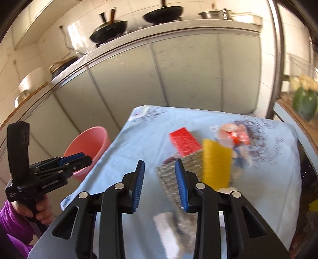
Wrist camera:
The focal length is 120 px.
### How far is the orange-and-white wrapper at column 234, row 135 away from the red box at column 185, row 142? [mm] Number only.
110

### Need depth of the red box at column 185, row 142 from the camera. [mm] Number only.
254

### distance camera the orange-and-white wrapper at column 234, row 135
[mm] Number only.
223

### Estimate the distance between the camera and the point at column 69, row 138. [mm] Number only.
763

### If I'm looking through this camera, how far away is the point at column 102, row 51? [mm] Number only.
506

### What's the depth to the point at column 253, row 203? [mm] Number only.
140

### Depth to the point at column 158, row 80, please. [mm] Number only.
672

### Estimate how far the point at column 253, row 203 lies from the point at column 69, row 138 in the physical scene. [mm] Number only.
1066

